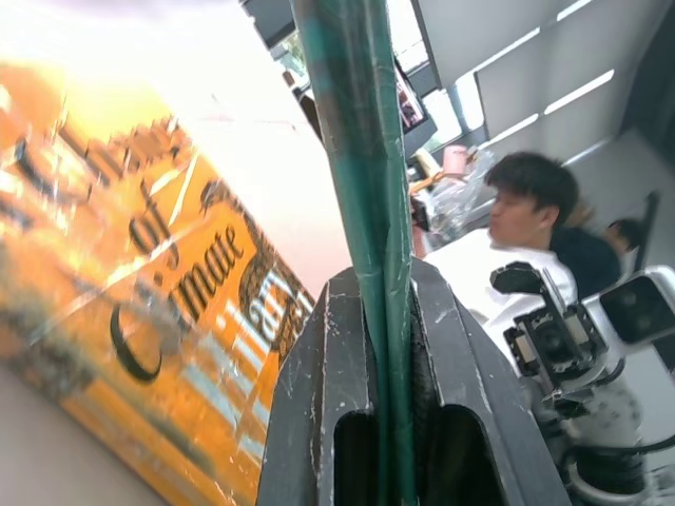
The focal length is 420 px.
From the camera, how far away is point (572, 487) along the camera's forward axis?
33.3cm

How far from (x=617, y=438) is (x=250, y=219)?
1.028 ft

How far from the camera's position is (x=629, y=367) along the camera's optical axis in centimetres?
27.7

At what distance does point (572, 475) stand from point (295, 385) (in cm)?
37.2

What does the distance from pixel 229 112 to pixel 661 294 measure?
1.302 ft

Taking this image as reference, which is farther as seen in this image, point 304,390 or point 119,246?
point 119,246

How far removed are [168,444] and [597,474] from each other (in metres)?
0.335

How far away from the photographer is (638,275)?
0.264 meters

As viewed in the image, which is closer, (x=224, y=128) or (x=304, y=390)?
(x=304, y=390)

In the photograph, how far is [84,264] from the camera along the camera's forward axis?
154 mm

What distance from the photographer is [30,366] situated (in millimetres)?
134

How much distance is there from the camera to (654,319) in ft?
0.839

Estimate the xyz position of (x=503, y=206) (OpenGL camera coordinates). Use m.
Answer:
(0.417, 0.122, -1.041)

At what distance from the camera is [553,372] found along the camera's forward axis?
0.875 ft

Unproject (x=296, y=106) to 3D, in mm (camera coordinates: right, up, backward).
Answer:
(-63, 230, -647)

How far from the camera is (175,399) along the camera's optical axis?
163 mm

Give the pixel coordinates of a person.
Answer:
(516, 227)

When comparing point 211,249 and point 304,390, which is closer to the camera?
point 304,390
